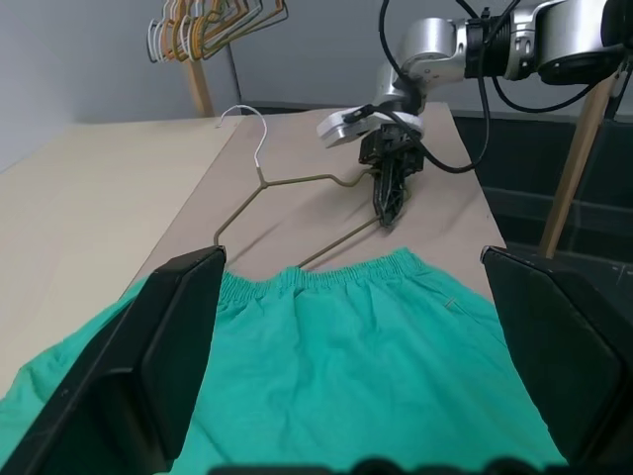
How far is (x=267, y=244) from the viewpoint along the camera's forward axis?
0.424m

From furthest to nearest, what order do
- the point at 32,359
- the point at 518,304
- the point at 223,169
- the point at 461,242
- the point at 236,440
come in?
the point at 223,169 → the point at 461,242 → the point at 32,359 → the point at 236,440 → the point at 518,304

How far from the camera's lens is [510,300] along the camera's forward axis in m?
0.092

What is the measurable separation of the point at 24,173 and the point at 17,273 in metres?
0.308

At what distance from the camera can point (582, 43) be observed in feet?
1.092

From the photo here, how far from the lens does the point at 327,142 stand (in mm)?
414

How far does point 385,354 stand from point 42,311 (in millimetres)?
333

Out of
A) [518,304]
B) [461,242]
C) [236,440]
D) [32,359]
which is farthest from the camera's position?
[461,242]

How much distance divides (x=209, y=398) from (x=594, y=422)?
0.816ft

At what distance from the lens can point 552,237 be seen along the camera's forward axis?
2.831ft

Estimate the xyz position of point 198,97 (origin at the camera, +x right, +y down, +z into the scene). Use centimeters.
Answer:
(-23.6, -29.1, 78.8)

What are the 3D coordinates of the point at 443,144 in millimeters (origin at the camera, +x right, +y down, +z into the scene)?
(188, -138, 563)

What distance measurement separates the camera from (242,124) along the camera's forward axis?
0.723m

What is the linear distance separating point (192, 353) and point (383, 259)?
294 millimetres

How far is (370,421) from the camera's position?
0.828 feet

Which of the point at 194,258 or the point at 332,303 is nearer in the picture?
the point at 194,258

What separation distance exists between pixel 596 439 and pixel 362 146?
39.8cm

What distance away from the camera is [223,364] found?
0.286 m

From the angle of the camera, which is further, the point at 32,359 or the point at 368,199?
the point at 368,199

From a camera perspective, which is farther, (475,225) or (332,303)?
(475,225)

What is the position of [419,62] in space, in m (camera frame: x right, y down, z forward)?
(0.106, -0.179, 0.388)

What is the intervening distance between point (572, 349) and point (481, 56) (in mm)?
384

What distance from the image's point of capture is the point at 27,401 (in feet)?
0.929
